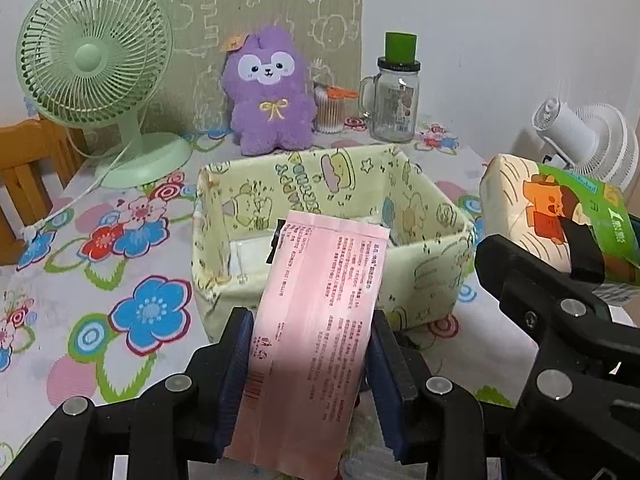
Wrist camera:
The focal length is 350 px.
Query: Moving the white fan only sideways to close the gap with the pink packet at (311, 328), does it go right or left?
Result: left
Query: Viewed from the camera, which direction does the white fan move if it trades places with the pink packet at (311, 328): left or right?
Result: left
Query: When handing tools across in bottom-to-top image order, which of the pink packet at (311, 328) or the purple plush passes over first?
Result: the pink packet
